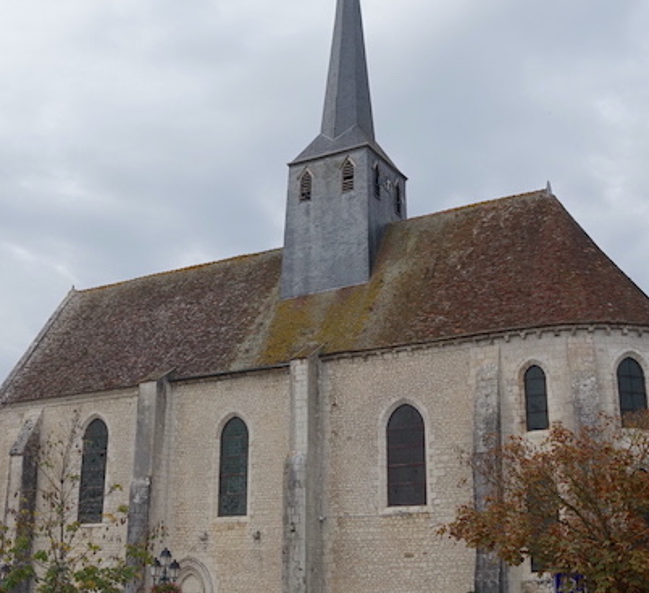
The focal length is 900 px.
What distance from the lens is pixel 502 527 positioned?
38.1 feet

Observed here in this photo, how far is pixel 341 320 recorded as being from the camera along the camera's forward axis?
29001 mm

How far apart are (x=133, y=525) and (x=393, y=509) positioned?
8.55m

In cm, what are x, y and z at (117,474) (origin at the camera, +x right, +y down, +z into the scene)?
(-708, 606, 3084)

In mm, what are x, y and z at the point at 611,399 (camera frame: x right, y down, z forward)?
(7740, 2791, 24087)

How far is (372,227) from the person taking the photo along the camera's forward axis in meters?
31.5

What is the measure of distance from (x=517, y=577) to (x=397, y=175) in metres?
16.6

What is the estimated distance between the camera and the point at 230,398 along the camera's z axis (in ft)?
96.1

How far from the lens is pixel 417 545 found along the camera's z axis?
24.9m

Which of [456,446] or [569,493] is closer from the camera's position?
[569,493]

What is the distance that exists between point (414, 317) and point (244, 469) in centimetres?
726

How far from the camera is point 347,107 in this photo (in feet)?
113

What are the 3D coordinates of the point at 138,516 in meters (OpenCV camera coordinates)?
(-5.88, 6.93, 28.50)

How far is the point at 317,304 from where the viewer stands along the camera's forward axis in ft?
100

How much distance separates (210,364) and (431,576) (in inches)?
407

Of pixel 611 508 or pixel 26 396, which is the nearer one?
pixel 611 508

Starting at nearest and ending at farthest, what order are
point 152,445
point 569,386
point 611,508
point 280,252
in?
point 611,508 → point 569,386 → point 152,445 → point 280,252

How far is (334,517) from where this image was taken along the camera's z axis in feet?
86.6

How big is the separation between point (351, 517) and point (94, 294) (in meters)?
17.3

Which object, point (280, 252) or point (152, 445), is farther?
point (280, 252)

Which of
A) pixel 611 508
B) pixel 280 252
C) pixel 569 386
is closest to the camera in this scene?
pixel 611 508

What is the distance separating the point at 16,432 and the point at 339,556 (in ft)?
46.7

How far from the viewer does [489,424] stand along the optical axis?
2424 centimetres
